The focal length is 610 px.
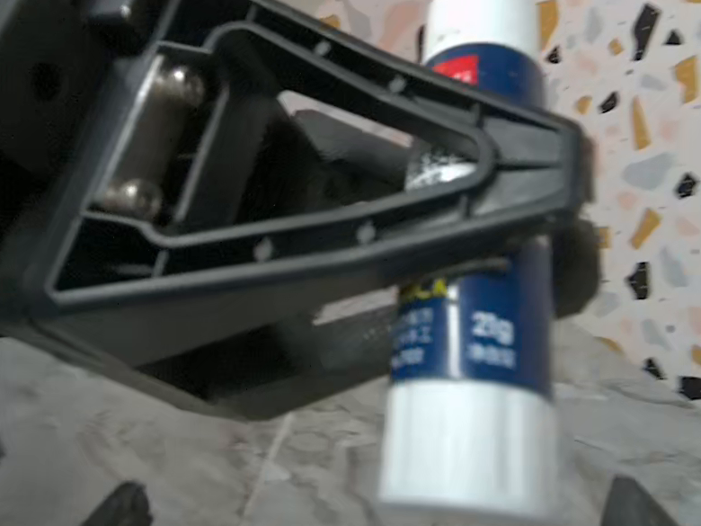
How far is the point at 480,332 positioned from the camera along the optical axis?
88 mm

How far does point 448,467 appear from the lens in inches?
3.31

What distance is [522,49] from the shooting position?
109mm

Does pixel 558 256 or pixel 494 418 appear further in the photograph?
pixel 558 256

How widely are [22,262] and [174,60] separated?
39 mm

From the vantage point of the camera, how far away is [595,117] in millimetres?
709

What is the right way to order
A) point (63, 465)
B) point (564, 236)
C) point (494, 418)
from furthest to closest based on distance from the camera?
point (63, 465)
point (564, 236)
point (494, 418)

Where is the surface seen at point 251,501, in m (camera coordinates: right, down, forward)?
(-0.070, 0.155, 0.471)

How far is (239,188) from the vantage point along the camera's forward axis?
114mm

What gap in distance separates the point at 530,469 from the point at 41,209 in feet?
0.268

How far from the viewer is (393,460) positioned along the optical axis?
0.090 metres

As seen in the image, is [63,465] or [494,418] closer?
[494,418]

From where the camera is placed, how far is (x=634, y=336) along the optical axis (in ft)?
2.340

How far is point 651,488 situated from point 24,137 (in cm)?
55.2

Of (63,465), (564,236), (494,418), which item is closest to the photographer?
(494,418)

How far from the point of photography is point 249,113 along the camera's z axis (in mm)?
114

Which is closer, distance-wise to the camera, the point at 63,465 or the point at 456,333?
the point at 456,333

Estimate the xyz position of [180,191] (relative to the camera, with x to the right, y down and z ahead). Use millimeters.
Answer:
(-29, -12, 104)

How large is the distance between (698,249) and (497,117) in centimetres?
63.8

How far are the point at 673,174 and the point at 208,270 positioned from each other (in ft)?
2.197

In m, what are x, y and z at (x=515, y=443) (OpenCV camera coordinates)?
(0.022, 0.022, 0.084)

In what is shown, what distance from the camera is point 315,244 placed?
9.2cm

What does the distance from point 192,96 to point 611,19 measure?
2.294 feet
